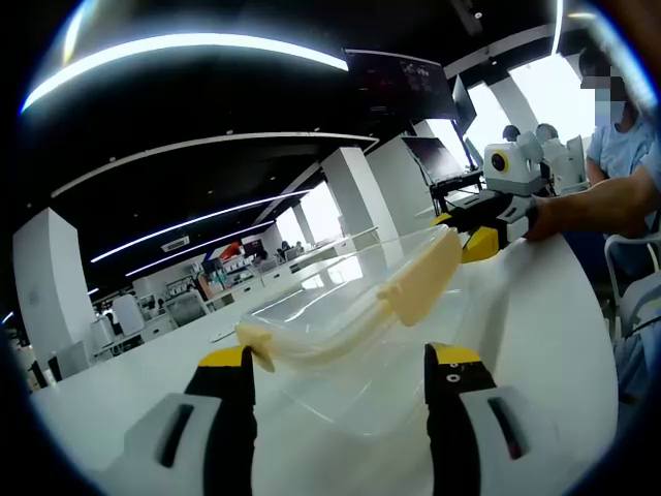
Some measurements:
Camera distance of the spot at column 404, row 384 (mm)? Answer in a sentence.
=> The spot at column 404, row 384 sits 127 millimeters from the camera.
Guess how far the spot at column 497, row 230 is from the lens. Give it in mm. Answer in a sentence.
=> The spot at column 497, row 230 sits 173 millimeters from the camera.
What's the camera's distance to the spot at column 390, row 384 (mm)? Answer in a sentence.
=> From where the picture was taken, the spot at column 390, row 384 is about 133 millimeters away.
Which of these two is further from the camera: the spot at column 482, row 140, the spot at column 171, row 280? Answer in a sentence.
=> Between the spot at column 482, row 140 and the spot at column 171, row 280, the one lying at greater depth is the spot at column 171, row 280.
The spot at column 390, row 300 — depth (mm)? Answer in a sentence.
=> The z-distance from the camera to the spot at column 390, row 300 is 101 millimeters.
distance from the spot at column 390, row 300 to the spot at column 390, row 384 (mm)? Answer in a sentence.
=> The spot at column 390, row 300 and the spot at column 390, row 384 sit about 82 millimeters from each other.
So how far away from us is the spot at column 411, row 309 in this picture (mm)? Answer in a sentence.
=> Relative to the camera, the spot at column 411, row 309 sits at a depth of 108 millimeters.
